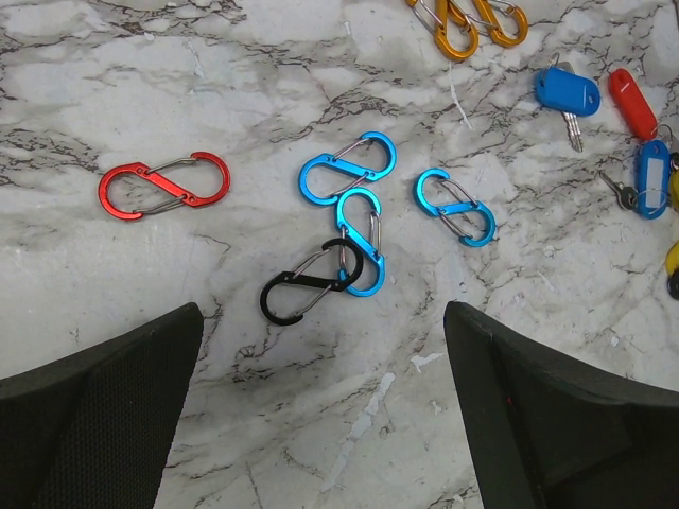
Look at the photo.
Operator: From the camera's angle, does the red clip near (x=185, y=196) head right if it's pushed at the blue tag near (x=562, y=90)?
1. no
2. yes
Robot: 2
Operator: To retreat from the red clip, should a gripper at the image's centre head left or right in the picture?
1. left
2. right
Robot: 2
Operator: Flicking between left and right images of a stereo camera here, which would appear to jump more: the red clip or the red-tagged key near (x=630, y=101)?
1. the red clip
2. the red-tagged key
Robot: 1
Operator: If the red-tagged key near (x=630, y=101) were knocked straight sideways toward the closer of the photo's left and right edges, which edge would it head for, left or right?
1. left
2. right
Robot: 2
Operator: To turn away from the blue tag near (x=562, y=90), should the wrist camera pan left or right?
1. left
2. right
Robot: 1
